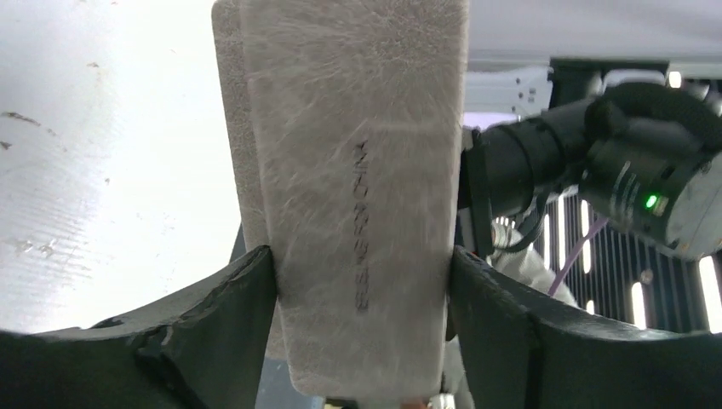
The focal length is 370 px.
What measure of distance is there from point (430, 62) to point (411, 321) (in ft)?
0.288

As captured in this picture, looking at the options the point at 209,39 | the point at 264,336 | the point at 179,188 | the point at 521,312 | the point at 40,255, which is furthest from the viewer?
the point at 209,39

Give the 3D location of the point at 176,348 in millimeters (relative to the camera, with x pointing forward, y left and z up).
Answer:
(71, 32, -29)

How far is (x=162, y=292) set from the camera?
29.4cm

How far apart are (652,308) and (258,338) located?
3375 mm

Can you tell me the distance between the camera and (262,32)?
9.6 cm

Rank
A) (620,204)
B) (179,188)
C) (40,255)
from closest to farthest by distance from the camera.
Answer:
(620,204) < (40,255) < (179,188)

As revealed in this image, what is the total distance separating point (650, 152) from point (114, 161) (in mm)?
313

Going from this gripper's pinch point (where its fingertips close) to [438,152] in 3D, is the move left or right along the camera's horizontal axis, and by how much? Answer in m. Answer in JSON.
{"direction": "right", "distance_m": 0.030}

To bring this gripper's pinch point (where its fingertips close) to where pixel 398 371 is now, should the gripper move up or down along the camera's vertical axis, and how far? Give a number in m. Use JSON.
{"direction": "down", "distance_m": 0.049}

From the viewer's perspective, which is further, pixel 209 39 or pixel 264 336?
pixel 209 39

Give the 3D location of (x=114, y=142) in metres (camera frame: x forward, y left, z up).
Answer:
(0.255, 0.154, 0.038)

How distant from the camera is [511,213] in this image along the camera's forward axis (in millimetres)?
219

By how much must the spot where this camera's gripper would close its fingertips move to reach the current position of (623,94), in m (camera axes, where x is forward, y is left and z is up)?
(0.031, -0.147, 0.072)

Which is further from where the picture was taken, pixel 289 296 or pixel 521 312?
pixel 289 296

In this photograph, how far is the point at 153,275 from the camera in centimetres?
28.5

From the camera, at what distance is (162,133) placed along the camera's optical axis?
298 millimetres

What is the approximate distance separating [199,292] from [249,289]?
0.063 feet

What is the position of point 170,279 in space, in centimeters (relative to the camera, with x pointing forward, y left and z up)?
(30.3, 13.9, -6.6)

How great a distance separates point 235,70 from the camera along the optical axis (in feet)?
0.361

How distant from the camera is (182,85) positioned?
1.059ft

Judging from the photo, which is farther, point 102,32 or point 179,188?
point 179,188

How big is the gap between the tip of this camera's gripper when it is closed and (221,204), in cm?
25.5

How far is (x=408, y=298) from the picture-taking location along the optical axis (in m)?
0.128

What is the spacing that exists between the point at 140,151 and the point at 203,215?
8.7 cm

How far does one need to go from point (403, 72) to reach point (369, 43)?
0.037 feet

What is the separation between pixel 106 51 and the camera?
0.251 meters
